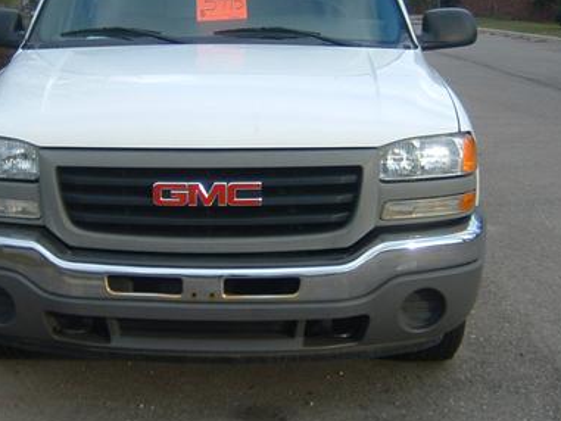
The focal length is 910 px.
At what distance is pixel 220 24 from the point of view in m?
4.47

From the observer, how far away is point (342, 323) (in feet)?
10.9

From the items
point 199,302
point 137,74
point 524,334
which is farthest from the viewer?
point 524,334

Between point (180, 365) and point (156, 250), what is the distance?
3.28 ft

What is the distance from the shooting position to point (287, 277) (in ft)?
10.3

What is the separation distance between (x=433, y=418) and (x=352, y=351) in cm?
56

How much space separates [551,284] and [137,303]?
113 inches

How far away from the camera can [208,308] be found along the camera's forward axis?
10.2ft

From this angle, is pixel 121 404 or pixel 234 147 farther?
pixel 121 404

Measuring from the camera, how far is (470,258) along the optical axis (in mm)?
3382

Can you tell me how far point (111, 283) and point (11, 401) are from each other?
0.94 meters

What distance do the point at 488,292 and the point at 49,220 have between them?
271cm

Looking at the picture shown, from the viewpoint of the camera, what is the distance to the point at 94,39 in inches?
171

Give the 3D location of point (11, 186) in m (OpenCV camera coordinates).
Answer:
(-0.97, -0.09, 3.20)

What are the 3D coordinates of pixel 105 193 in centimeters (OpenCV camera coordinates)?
(-62, -6, 319)

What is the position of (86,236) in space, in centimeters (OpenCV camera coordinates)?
(-69, 9, 320)

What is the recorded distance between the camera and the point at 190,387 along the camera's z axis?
3845 millimetres

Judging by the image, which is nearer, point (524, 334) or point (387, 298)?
point (387, 298)

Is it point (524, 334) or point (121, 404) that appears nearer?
point (121, 404)

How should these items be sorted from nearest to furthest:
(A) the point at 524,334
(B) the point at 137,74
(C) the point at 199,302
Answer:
(C) the point at 199,302
(B) the point at 137,74
(A) the point at 524,334

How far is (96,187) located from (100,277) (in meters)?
0.33

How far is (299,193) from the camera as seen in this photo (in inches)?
127

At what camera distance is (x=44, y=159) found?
316 centimetres
